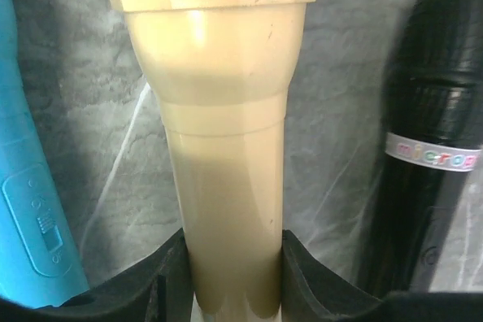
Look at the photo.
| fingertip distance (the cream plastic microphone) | 9 centimetres |
